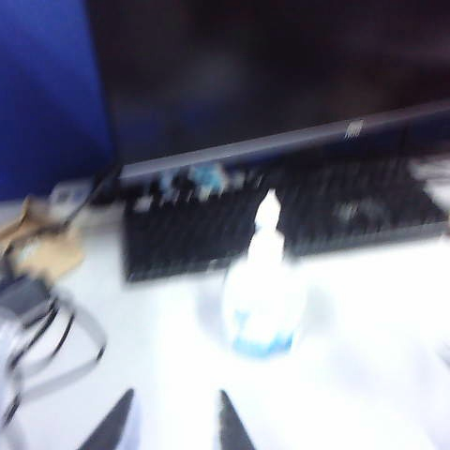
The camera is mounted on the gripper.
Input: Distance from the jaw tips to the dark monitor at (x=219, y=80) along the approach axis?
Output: 41.4 centimeters
